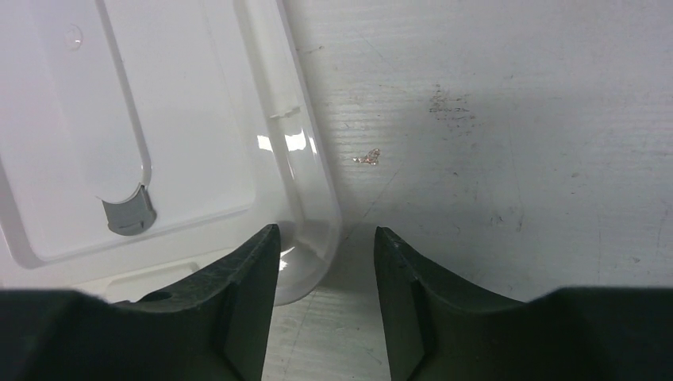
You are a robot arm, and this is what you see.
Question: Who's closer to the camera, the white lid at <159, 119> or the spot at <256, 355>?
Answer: the spot at <256, 355>

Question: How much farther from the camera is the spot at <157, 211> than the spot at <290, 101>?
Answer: 2.5 cm

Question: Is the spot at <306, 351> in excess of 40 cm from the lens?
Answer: no

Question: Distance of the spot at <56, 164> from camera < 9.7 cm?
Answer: no

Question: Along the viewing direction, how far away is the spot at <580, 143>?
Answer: 13.1 cm

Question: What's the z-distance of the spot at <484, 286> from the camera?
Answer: 14.6 cm

